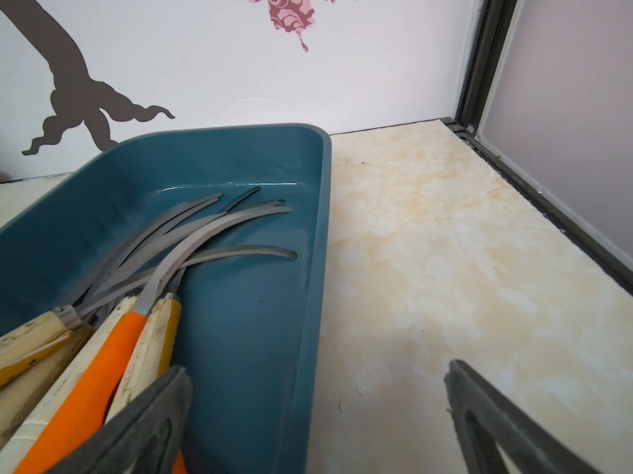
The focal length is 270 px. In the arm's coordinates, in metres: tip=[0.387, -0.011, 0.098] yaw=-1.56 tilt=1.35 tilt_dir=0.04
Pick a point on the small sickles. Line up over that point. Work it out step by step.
Small sickles: pixel (111, 328)
Where the gripper would land: (334, 451)
Gap right in the picture: about -0.145 m
Gap up in the picture: about 0.055 m
Picture right, in the arm's axes = (cos(yaw), sin(yaw)) = (cos(-1.56), sin(-1.56)) = (0.011, -1.000)
Picture up, in the arm's axes = (-sin(yaw), cos(yaw)) = (1.000, 0.011)
Move = gap right * picture right + gap up * picture up = -0.145 * (0.011, -1.000) + 0.055 * (1.000, 0.011) = (0.053, 0.146) m
New position = tip + move = (0.387, -0.011) + (0.053, 0.146) = (0.440, 0.135) m
Distance to move = sqrt(0.053^2 + 0.146^2) = 0.155 m
Lined up to begin with (within 0.02 m)? 0.155 >= 0.02, so no
